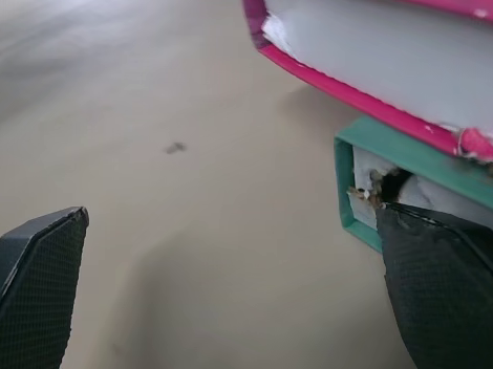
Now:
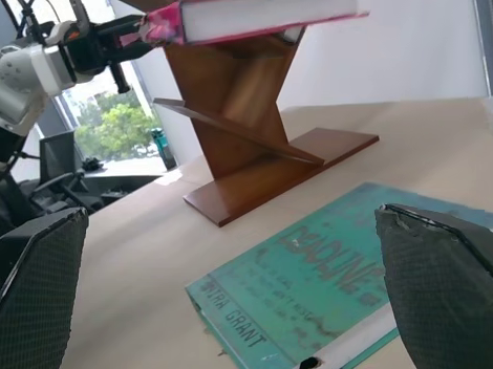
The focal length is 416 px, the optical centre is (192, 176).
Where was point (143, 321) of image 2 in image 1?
[35, 104]
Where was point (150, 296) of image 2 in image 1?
[57, 69]
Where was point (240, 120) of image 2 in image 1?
out of view
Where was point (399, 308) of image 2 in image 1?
on the gripper
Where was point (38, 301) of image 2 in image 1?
on the gripper
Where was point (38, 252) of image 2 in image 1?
on the gripper
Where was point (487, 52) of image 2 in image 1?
out of view
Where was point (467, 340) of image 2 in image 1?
on the gripper
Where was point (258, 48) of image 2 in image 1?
out of view
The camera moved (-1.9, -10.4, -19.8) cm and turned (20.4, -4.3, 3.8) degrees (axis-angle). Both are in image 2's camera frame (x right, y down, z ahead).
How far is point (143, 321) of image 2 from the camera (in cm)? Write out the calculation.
Match in image 1: (35, 104)
Lens distortion: small
Corrected for the turn = (35, 104) rotated by (-20.4, 4.3, -3.8) degrees = (70, 263)
Shift in x = 70 − 143 = -73 px
Pixels from centre = 70 − 192 = -122 px
Depth = (focal length × move right − pixels from centre × move ahead) / shift = (416 × (-1.9) − (-122) × (-19.8)) / (-73) = (-790.4 − 2415.6) / (-73) = -3206 / (-73) = 43.9 cm
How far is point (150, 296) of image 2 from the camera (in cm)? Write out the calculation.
Match in image 1: (57, 69)
Lens distortion: small
Corrected for the turn = (57, 69) rotated by (-20.4, 4.3, -3.8) degrees = (92, 228)
Shift in y = 228 − 296 = -68 px
Pixels from centre = 228 − 176 = 52 px
Depth = (focal length × move down − pixels from centre × move ahead) / shift = (416 × (-10.4) − 52 × (-19.8)) / (-68) = (-4326.4 − (-1029.6)) / (-68) = -3296.8 / (-68) = 48.5 cm
